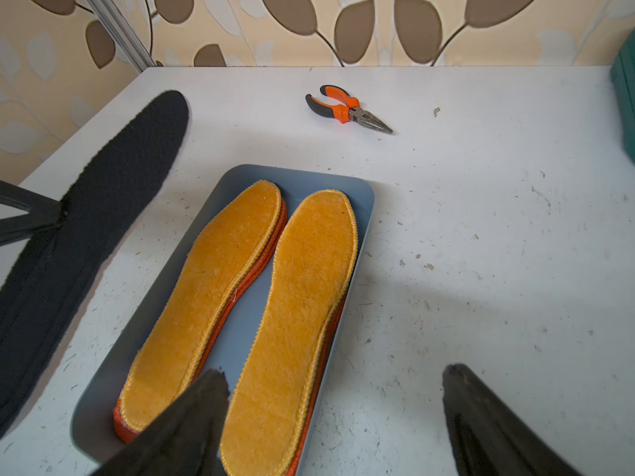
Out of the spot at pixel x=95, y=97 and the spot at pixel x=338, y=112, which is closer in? In the comparison between the spot at pixel x=95, y=97 and the spot at pixel x=338, y=112, the closer to the camera is the spot at pixel x=338, y=112.
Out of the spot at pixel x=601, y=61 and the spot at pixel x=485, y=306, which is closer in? In the comparison between the spot at pixel x=601, y=61 and the spot at pixel x=485, y=306, the closer to the camera is the spot at pixel x=485, y=306.
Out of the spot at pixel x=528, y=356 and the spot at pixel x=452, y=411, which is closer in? In the comparison between the spot at pixel x=528, y=356 and the spot at pixel x=452, y=411, the closer to the camera is the spot at pixel x=452, y=411.
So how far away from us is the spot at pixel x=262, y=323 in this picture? The spot at pixel x=262, y=323 is at a depth of 23.0 centimeters.
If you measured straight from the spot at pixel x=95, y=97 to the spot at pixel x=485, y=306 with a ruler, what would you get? Taking depth into account, the spot at pixel x=95, y=97 and the spot at pixel x=485, y=306 are 85.5 centimeters apart.
